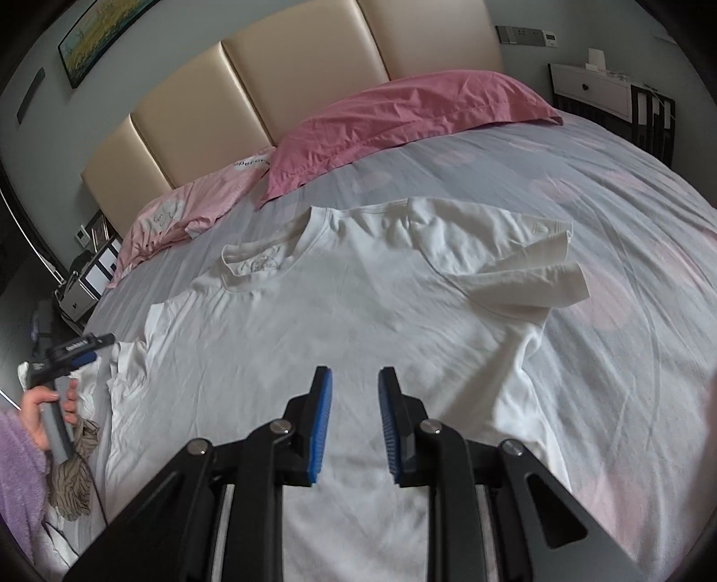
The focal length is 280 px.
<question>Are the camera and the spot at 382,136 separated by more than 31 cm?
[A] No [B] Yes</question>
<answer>B</answer>
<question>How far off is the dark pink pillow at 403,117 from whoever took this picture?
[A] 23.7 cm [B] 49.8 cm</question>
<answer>B</answer>
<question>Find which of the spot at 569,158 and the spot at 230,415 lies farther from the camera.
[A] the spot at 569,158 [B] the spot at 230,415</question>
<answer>A</answer>
